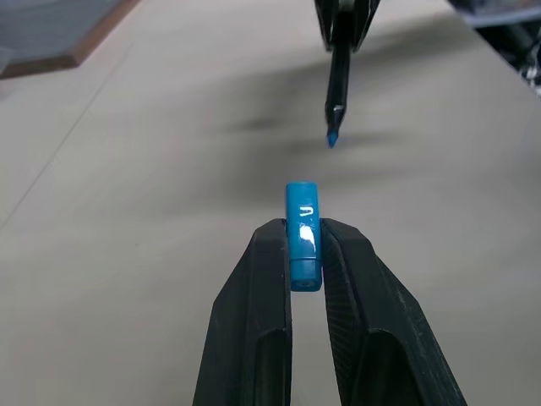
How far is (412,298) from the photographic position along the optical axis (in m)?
0.067

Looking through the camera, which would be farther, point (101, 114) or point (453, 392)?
point (101, 114)

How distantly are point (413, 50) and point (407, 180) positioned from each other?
166 mm

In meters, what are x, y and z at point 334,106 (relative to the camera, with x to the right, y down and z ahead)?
(0.029, -0.045, 0.153)

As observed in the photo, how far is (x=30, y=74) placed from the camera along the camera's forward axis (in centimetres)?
43.7

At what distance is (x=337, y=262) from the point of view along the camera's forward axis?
76mm

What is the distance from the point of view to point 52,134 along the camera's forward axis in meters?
0.310

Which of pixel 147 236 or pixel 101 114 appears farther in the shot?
pixel 101 114

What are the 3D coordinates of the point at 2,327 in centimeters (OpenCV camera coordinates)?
(-14.2, 6.5, 17.3)

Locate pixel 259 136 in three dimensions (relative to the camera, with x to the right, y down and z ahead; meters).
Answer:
(-0.008, -0.049, 0.241)

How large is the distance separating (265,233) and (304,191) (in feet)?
0.072

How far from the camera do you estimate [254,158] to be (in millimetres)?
225

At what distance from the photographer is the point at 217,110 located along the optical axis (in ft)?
0.907

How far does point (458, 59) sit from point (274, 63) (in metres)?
0.158

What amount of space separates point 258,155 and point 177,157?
0.200 ft

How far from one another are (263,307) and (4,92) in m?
0.498

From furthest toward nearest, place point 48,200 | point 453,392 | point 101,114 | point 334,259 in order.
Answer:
point 101,114 → point 48,200 → point 334,259 → point 453,392

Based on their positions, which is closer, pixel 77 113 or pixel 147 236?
pixel 147 236

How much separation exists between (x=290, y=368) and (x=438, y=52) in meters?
0.306

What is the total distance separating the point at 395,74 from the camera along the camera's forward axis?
0.266 meters

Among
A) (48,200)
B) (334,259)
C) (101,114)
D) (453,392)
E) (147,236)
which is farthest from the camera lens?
(101,114)

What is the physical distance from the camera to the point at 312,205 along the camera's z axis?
0.099m

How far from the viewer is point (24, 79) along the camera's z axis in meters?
0.424
